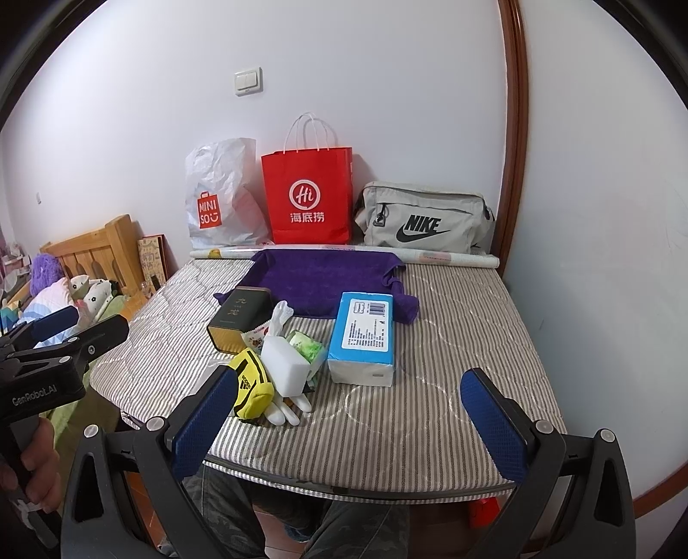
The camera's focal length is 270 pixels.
the camera and the glove at (285, 408) less than 73 centimeters apart? Yes or no?

Yes

For the point at (136, 382) and the point at (410, 277), whose distance to the camera is larger?

The point at (410, 277)

Quick one: how much further out is the point at (276, 117) than the point at (381, 322)?

~24.1 centimeters

Could you work out the distance between the glove at (285, 408) and the point at (381, 446)?

~13.6 centimeters

Work out how far the point at (381, 446) is from the camera's viewpoint.

~30.0 centimeters

Can you tell how far the point at (517, 204) is from the camera?

~67.5 centimeters

